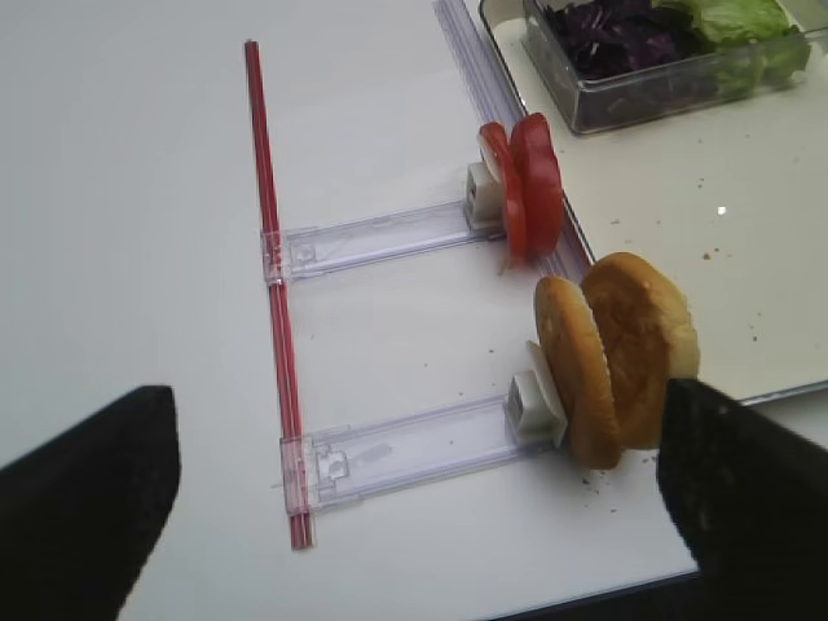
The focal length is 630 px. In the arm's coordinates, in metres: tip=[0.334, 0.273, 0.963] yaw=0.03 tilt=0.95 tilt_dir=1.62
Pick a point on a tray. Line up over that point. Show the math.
Tray: at (673, 245)
Going straight down, the gripper lands at: (430, 586)
Error right in the picture ≈ 0.153 m
Error up in the picture ≈ 0.186 m
Picture right, in the arm's axes = (cos(yaw), sin(yaw)) = (cos(0.03), sin(0.03)) = (1.000, 0.030)
Picture up, in the arm's axes = (-sin(yaw), cos(yaw)) = (-0.030, 1.000)
Move = error right * picture right + error up * picture up = 0.153 * (1.000, 0.030) + 0.186 * (-0.030, 1.000) = (0.147, 0.191) m
Target = tip + move = (0.334, 0.273) + (0.147, 0.191) = (0.481, 0.464) m
Distance to move = sqrt(0.147^2 + 0.191^2) = 0.241 m
Lined up to begin with (within 0.02 m)? 0.241 >= 0.02, so no
